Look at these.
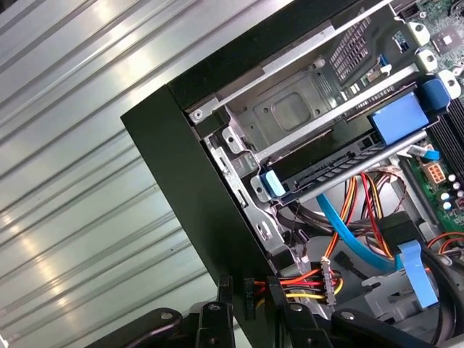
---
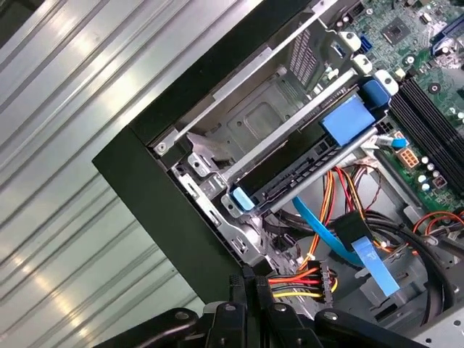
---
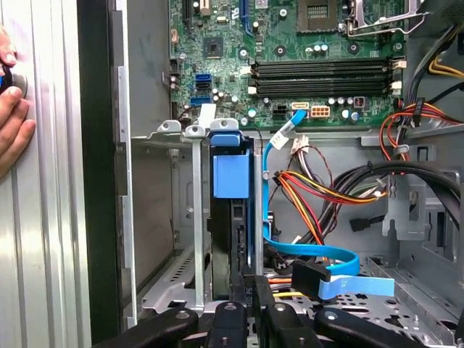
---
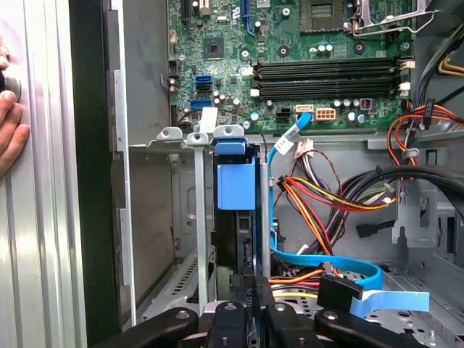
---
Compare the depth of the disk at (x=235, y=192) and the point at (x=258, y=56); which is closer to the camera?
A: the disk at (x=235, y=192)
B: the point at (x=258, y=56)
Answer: A
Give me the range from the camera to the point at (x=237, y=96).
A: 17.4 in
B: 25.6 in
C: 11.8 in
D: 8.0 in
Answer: C
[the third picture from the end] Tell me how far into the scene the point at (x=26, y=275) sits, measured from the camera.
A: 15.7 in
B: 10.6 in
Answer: A
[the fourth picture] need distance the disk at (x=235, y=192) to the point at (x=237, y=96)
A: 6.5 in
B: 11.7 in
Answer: A
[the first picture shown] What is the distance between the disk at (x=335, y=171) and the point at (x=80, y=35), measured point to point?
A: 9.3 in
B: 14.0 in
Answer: B
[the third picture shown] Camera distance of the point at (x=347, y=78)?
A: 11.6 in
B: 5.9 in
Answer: A
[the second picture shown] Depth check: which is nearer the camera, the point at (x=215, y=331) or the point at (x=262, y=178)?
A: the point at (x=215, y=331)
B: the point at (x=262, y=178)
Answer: A
